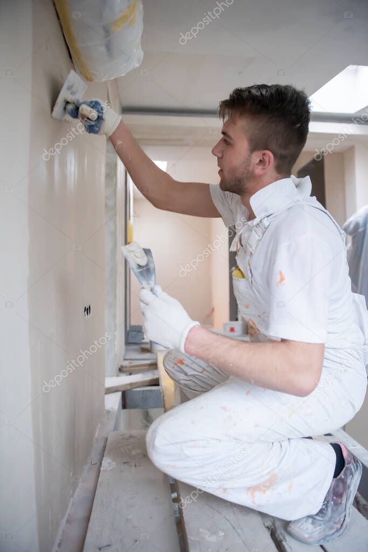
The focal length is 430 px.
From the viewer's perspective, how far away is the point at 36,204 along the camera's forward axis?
103cm

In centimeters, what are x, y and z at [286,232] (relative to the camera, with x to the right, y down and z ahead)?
(30, -13, 125)

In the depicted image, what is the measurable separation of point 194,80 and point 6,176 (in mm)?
2898

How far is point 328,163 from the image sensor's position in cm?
512

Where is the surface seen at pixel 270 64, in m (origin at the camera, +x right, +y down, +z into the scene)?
(0.62, -1.53, 3.13)

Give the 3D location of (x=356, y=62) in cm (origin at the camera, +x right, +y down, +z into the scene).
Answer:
(120, -149, 301)

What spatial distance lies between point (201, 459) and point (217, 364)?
32 cm

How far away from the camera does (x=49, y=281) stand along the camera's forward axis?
3.81 feet

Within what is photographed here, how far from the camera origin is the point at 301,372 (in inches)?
45.3

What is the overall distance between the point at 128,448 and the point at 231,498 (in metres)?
0.61

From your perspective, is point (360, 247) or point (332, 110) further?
point (332, 110)

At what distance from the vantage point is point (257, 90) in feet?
4.98

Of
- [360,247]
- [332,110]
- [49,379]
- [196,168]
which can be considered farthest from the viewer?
[196,168]

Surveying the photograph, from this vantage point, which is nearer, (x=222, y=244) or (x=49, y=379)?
(x=49, y=379)

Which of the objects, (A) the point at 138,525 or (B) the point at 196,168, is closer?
(A) the point at 138,525

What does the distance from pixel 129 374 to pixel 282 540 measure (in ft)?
8.25

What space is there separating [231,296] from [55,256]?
5238mm

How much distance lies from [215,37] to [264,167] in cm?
151

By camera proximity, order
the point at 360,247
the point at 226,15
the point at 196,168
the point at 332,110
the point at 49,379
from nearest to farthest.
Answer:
the point at 49,379, the point at 226,15, the point at 360,247, the point at 332,110, the point at 196,168

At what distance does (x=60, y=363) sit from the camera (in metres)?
1.30

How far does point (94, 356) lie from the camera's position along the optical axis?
2107 millimetres

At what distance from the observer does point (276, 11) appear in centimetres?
235

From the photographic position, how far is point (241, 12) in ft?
7.70
